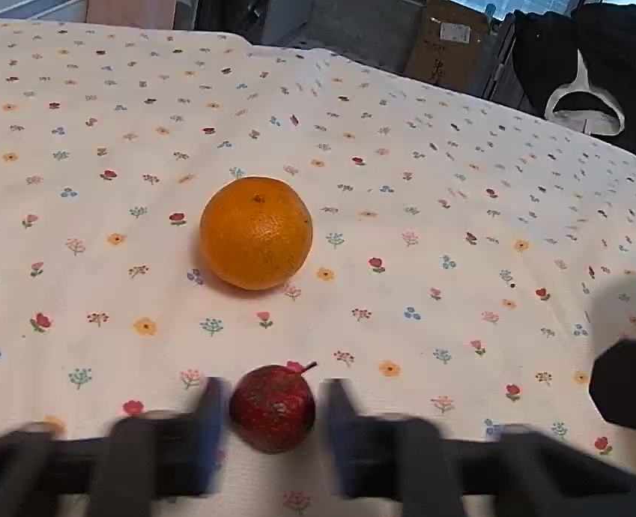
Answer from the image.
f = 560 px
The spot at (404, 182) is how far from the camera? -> The spot at (404, 182) lies at roughly 30.1cm from the camera.
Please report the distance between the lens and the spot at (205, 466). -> Measured from the camera, the spot at (205, 466) is 10.0cm away.
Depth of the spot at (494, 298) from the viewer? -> From where the picture was taken, the spot at (494, 298) is about 25.1cm away.
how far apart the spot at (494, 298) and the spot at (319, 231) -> The distance of the spot at (494, 298) from the spot at (319, 231) is about 8.7cm.
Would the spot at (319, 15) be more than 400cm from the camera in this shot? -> No.
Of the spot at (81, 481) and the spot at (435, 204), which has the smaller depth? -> Of the spot at (81, 481) and the spot at (435, 204), the lower depth value goes to the spot at (81, 481).
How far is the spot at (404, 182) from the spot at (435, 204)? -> Measured in 3D, the distance from the spot at (404, 182) to the spot at (435, 204) is 2.5cm.
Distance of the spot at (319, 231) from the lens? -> The distance from the camera to the spot at (319, 231) is 24.9cm.
